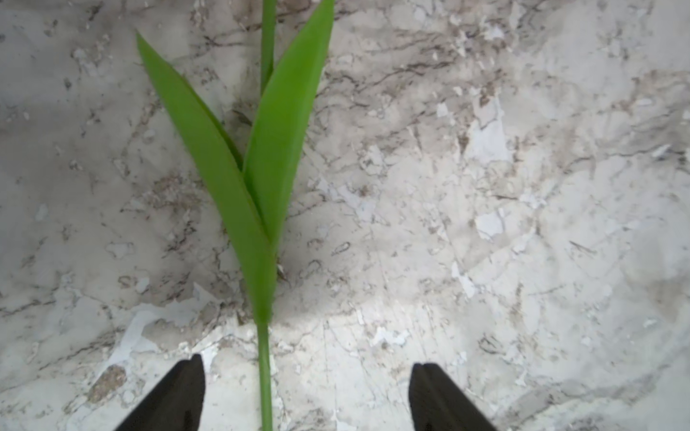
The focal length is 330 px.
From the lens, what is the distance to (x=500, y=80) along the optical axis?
15.6cm

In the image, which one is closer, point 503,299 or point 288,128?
point 288,128

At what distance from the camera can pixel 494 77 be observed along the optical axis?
155 mm

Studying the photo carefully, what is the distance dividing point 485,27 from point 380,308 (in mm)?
128

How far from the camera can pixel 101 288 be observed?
0.119 metres

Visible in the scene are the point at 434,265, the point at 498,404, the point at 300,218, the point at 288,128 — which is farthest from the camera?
the point at 498,404

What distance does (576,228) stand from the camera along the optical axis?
18.0 centimetres

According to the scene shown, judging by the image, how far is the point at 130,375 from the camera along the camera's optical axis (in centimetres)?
12.7

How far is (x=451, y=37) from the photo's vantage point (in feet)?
0.480

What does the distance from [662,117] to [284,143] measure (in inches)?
7.76

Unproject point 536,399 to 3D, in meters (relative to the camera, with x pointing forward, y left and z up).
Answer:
(0.188, -0.097, -0.088)

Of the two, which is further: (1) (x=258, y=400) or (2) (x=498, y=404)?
(2) (x=498, y=404)

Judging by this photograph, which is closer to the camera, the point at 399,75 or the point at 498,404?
the point at 399,75

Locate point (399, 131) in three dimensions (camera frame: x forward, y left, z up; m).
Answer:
(0.146, -0.023, 0.035)

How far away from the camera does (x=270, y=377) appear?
142mm

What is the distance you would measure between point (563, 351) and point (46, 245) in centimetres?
24.4

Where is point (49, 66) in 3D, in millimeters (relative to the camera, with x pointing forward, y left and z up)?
(103, 107, 51)

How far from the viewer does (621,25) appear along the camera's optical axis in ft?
0.560

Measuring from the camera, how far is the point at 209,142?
0.112 metres

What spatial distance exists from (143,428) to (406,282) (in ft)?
0.378

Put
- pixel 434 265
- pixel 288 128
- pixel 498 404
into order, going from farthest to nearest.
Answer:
1. pixel 498 404
2. pixel 434 265
3. pixel 288 128

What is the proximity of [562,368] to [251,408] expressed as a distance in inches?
6.30

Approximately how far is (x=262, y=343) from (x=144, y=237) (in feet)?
0.210
